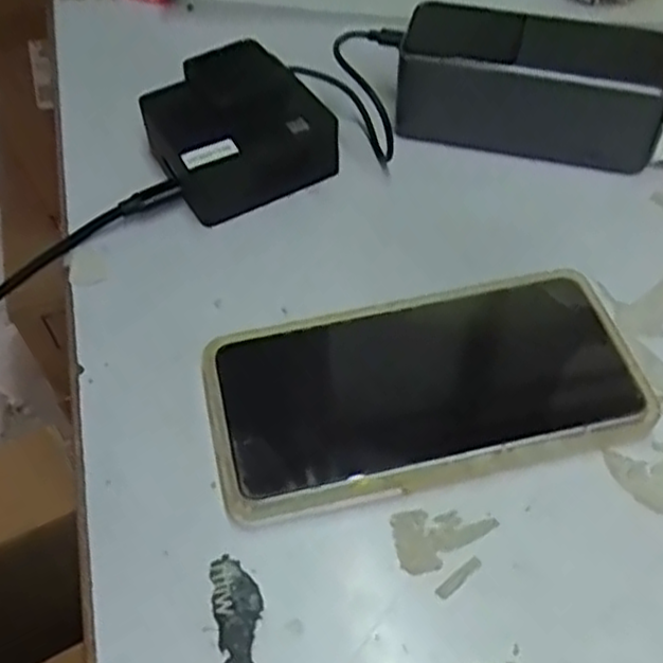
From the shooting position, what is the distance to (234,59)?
388mm

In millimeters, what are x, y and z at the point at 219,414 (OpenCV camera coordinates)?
(-44, 32, 305)

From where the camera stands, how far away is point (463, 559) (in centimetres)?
27.7

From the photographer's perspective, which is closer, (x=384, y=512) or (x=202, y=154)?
(x=384, y=512)

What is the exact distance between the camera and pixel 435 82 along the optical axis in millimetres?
402

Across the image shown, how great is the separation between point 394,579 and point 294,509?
43 mm

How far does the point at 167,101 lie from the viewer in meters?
0.40

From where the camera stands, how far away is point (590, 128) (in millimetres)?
399

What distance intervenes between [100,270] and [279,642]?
195mm

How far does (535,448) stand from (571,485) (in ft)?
0.07

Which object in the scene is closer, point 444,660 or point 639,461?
point 444,660

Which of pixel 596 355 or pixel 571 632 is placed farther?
pixel 596 355

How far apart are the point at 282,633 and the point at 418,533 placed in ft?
0.20

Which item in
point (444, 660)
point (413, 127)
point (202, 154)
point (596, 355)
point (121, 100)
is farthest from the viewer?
point (121, 100)

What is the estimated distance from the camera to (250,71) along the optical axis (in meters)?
0.38

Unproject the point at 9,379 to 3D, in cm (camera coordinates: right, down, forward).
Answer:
(-47.6, 7.1, 115.5)

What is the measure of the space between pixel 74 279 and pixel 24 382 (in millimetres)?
875

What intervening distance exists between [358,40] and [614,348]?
21.7 cm

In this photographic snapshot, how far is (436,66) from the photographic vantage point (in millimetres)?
395

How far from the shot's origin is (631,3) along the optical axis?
1.573 ft

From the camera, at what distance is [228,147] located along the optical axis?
0.37 meters

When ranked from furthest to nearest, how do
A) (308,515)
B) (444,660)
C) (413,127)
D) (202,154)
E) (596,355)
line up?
1. (413,127)
2. (202,154)
3. (596,355)
4. (308,515)
5. (444,660)

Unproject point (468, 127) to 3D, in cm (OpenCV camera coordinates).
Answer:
(7.2, -10.7, 41.3)
